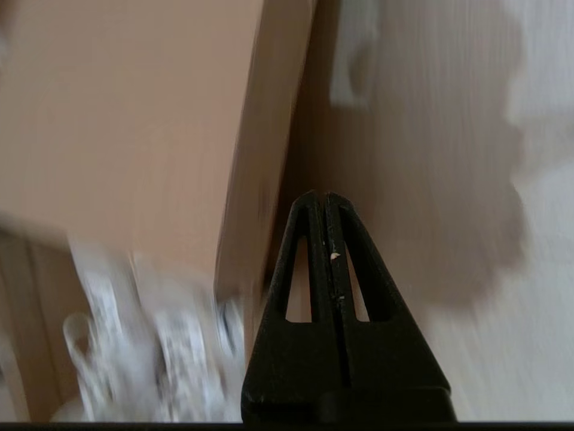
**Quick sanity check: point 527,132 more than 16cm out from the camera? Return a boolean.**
true

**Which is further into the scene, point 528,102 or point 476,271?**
Point 476,271 is further.

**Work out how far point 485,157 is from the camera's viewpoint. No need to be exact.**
Depth: 24cm.

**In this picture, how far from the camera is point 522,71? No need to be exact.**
Depth: 22cm.

